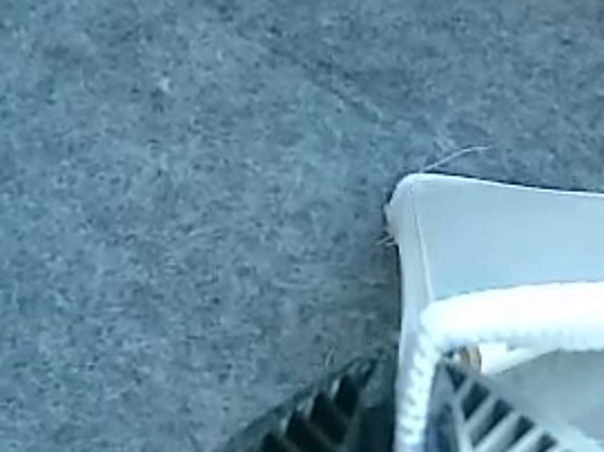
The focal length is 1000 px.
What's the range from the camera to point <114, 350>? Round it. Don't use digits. thirty centimetres
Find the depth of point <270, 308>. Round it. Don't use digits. thirty centimetres
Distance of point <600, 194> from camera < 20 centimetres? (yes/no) no
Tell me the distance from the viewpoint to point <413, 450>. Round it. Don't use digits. twelve centimetres
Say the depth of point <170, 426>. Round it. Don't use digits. twenty-nine centimetres
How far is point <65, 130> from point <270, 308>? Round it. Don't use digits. eight centimetres
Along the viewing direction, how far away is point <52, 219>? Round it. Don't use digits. thirty centimetres
